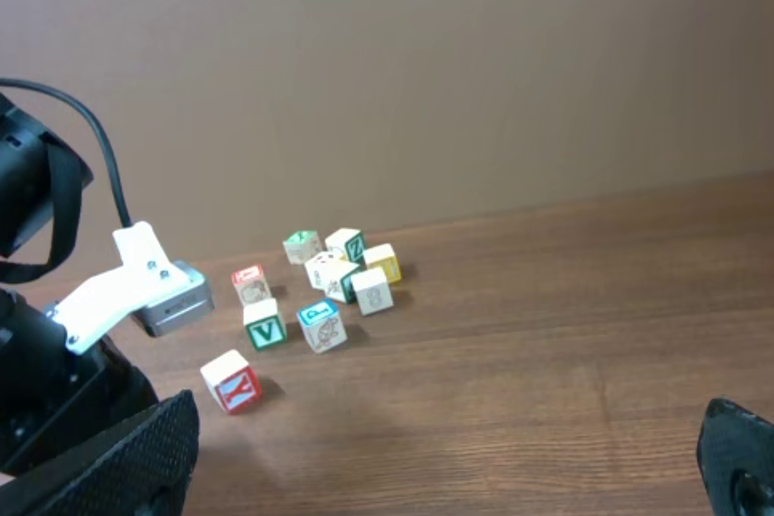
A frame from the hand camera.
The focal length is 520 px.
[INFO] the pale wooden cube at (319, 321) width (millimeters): 31
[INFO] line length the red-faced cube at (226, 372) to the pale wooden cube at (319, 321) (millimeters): 80
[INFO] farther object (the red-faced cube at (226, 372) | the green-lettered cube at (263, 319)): green-lettered cube
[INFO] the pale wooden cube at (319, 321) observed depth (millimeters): 430
